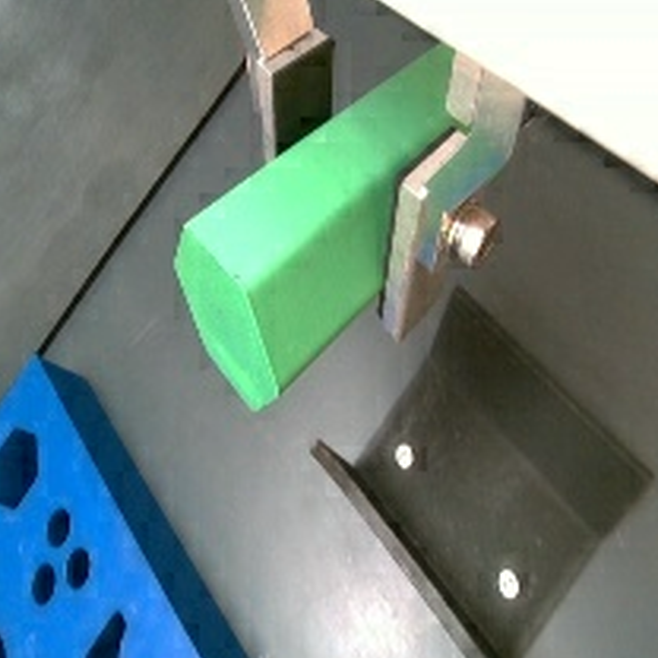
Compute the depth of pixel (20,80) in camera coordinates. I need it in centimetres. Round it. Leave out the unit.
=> 37
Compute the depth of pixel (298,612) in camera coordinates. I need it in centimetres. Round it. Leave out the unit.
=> 30
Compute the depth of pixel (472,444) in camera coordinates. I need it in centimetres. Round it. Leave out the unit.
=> 29
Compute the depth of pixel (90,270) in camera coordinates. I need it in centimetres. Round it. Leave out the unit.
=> 41
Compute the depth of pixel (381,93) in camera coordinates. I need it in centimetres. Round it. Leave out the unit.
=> 15
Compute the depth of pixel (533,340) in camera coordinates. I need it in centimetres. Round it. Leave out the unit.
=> 30
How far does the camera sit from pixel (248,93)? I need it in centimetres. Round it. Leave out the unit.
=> 42
